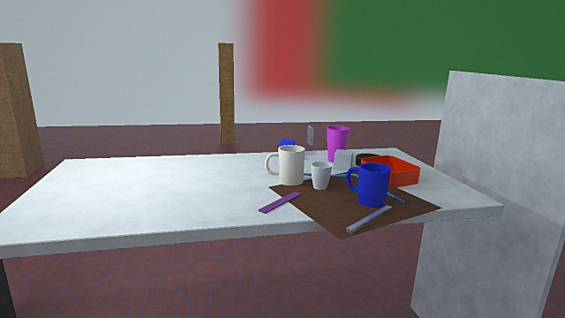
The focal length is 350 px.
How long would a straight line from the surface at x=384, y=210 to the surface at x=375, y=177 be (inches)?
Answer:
3.0
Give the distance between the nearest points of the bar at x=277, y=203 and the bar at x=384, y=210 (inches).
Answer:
6.8
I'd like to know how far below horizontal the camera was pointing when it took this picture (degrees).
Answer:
18
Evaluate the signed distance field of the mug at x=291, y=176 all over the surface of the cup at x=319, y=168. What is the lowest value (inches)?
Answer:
1.0
